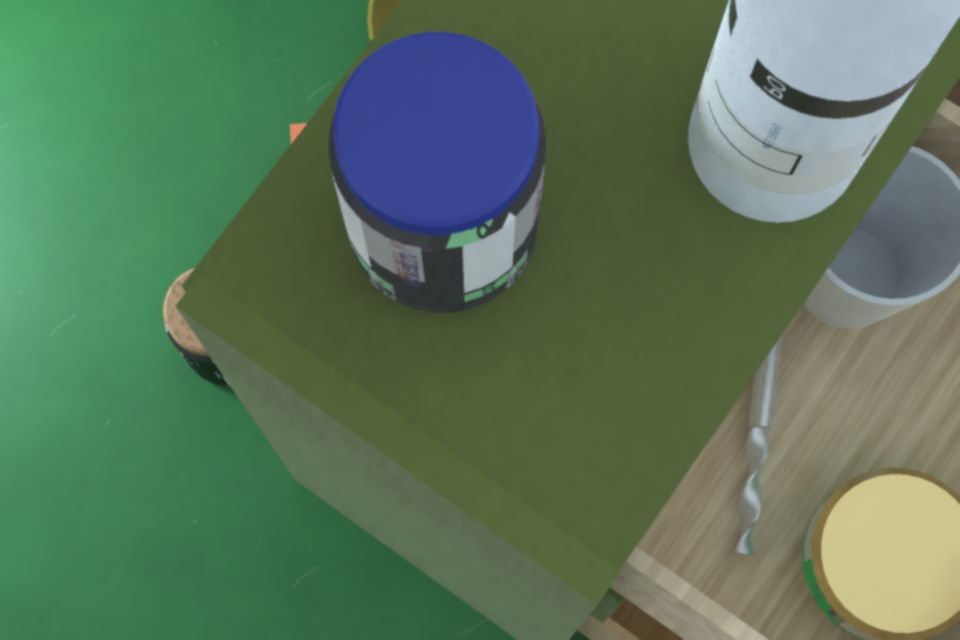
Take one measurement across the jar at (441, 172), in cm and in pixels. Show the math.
Physical span ≈ 7.9 cm
Endpoints: (332, 172), (543, 172)
Span in pixels = 543 - 332 = 211 px
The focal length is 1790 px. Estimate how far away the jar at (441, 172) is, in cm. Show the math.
Depth = focal length · physical span / span in pixels = 1790 · 7.9 / 211 = 67.0 cm
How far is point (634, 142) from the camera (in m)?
0.784
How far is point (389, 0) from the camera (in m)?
1.320
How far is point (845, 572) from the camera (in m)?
0.867
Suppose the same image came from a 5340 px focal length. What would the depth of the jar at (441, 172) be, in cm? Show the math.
Depth = focal length · physical span / span in pixels = 5340 · 7.9 / 211 = 199.9 cm
